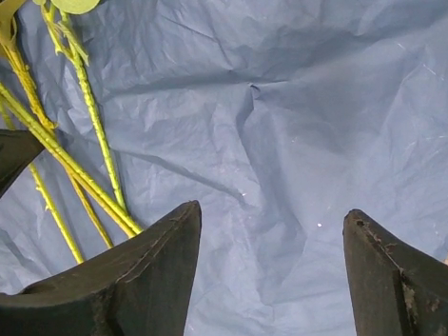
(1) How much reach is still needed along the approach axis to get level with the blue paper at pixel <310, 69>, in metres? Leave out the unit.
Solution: 0.118
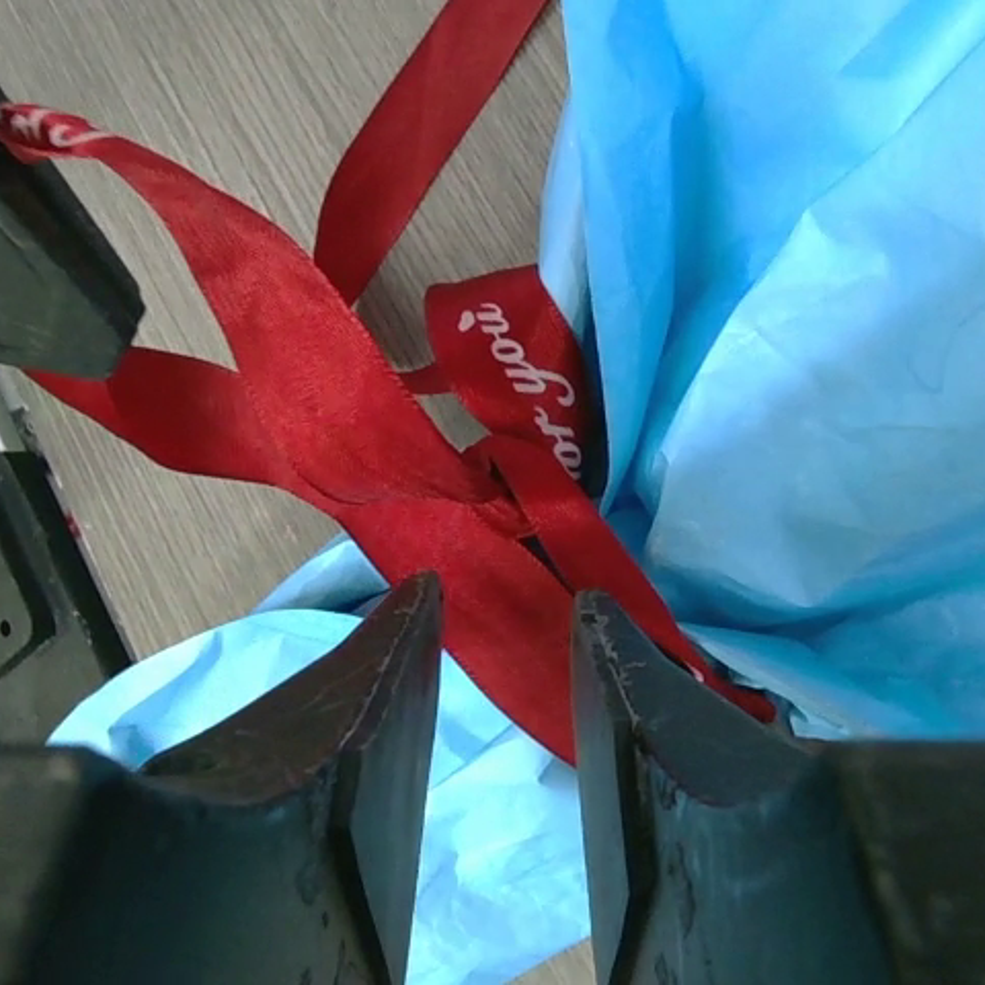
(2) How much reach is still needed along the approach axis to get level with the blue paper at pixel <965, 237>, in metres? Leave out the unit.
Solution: 0.010
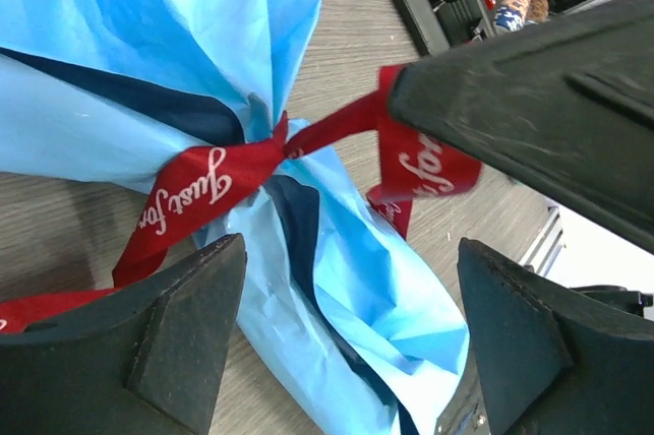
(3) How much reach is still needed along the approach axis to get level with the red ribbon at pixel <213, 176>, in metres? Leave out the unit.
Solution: 0.013
